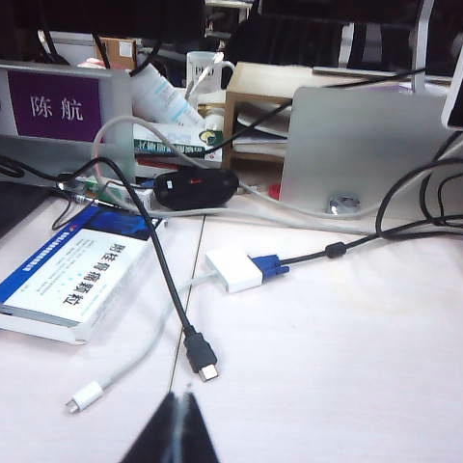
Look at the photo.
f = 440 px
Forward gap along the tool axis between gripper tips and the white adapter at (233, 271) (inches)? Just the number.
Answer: 11.8
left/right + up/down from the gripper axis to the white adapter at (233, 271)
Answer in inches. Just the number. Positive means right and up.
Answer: (0.7, -6.6)
